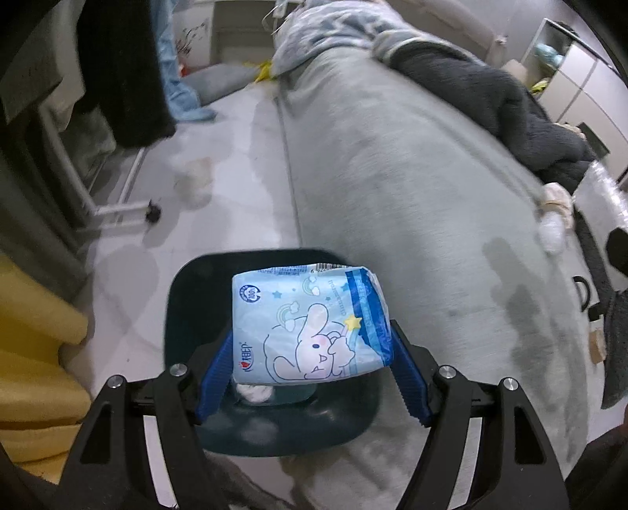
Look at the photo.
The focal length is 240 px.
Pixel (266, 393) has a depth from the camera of 40.7 cm.
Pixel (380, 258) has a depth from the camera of 23.2 cm.
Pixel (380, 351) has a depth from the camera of 9.7 cm.
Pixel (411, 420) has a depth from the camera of 16.3 cm.
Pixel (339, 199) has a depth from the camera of 31.3 cm.
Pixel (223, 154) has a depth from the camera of 73.8 cm.
